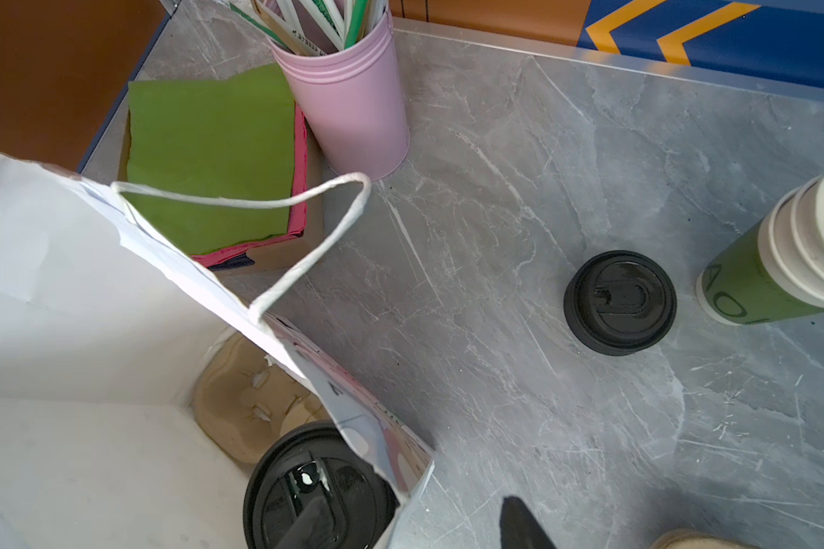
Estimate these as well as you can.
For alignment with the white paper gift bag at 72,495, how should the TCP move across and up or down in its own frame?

17.2 centimetres to the left and 7.9 centimetres down

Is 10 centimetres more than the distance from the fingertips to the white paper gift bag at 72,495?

No

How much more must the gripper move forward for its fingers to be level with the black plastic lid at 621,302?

23.0 centimetres

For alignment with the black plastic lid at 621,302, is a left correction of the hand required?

No

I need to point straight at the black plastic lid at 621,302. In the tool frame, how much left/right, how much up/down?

18.6 centimetres to the right and 5.9 centimetres down

